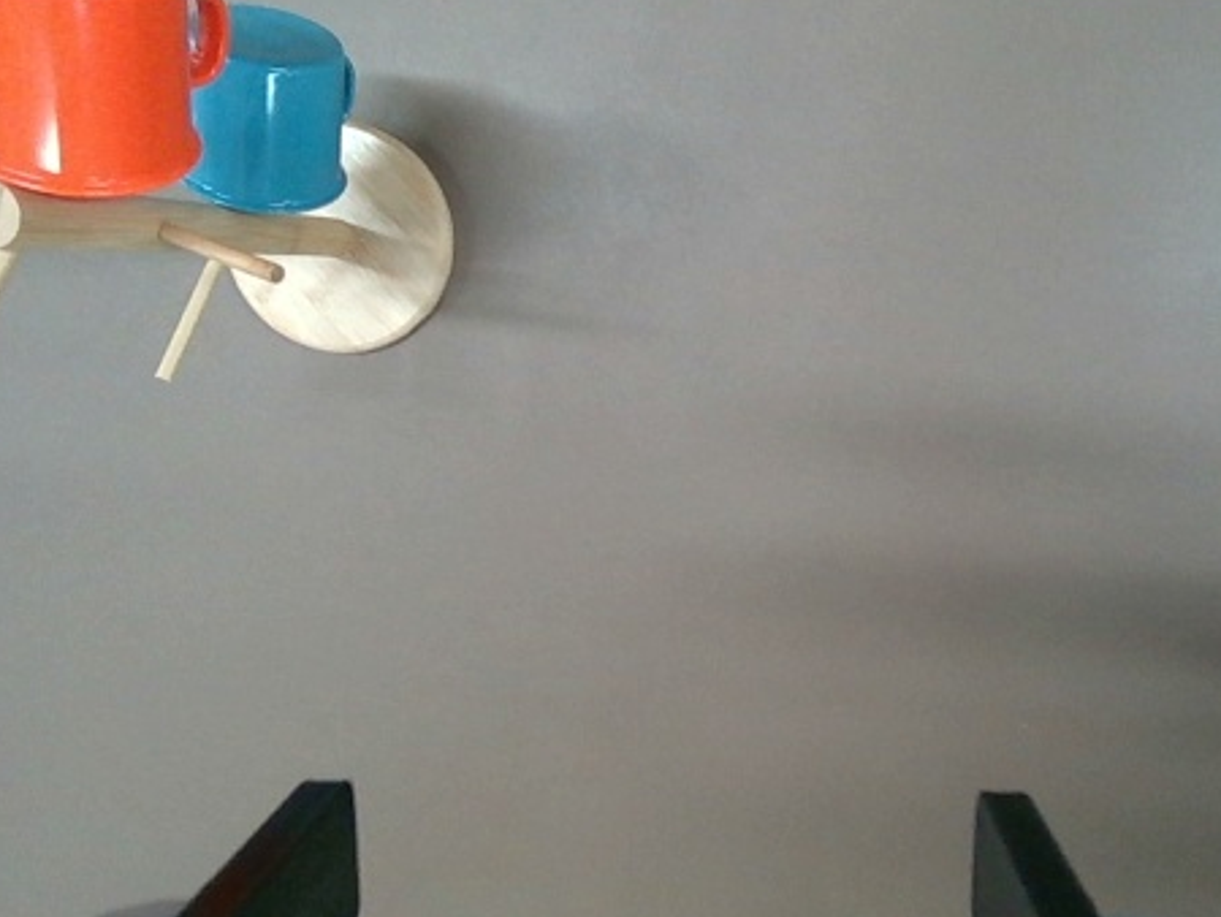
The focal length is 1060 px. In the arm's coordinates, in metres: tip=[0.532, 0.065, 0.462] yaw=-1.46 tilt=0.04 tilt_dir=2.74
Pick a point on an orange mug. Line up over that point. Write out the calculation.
Orange mug: at (58, 44)
Where the gripper would land: (733, 459)
Offset right in the picture ~ -0.192 m
Offset up in the picture ~ 0.168 m
Picture right, in the arm's axes = (cos(yaw), sin(yaw)) = (cos(-1.46), sin(-1.46)) = (0.111, -0.994)
Picture up, in the arm's axes = (-sin(yaw), cos(yaw)) = (0.994, 0.111)
Move = offset right * picture right + offset up * picture up = -0.192 * (0.111, -0.994) + 0.168 * (0.994, 0.111) = (0.146, 0.209) m
Target = tip + move = (0.532, 0.065) + (0.146, 0.209) = (0.678, 0.274) m
Length of the move = sqrt(0.146**2 + 0.209**2) = 0.255 m
Lined up before the move (within 0.02 m)? 0.255 >= 0.02, so no
